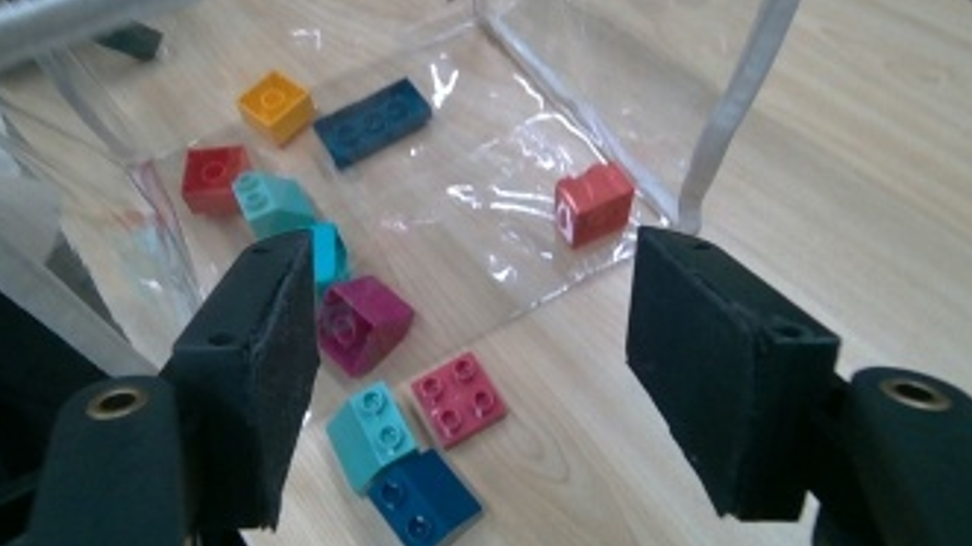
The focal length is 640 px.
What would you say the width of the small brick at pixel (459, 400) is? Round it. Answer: 0.03 m
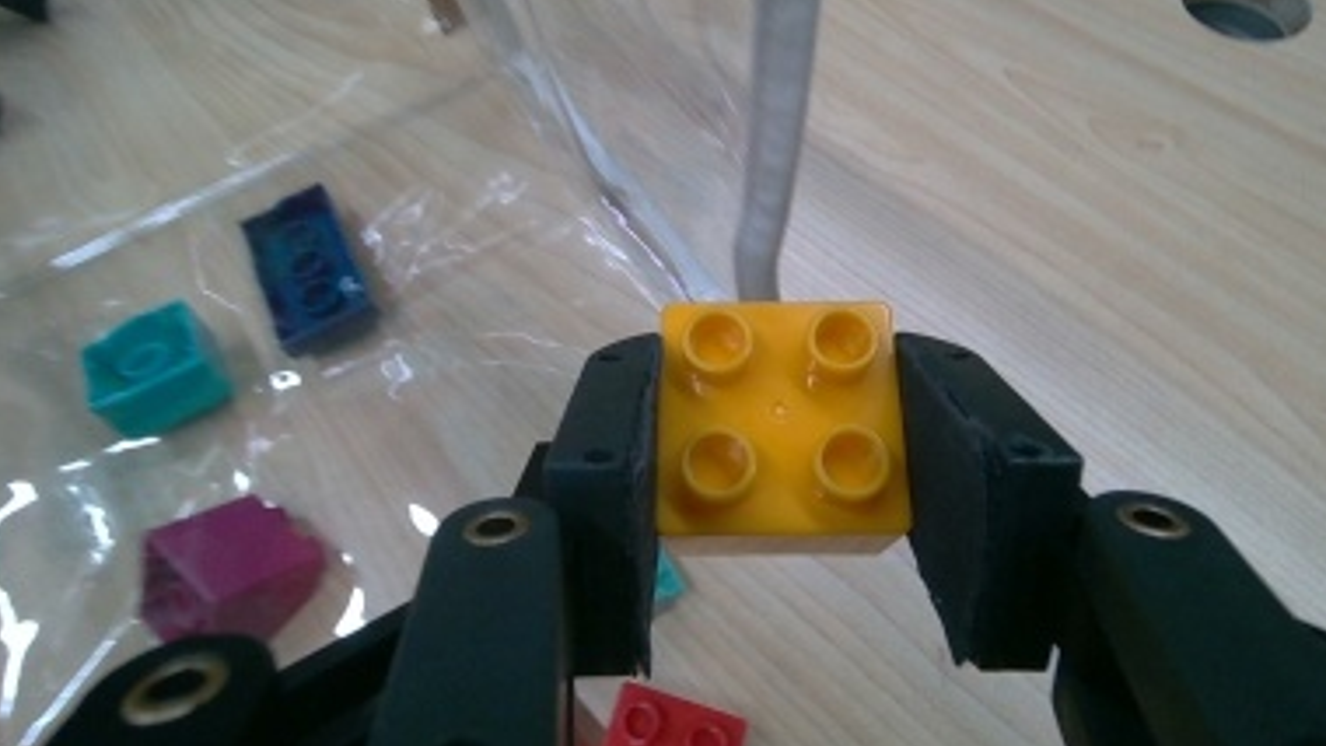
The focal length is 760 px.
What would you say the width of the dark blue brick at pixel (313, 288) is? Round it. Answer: 0.03 m
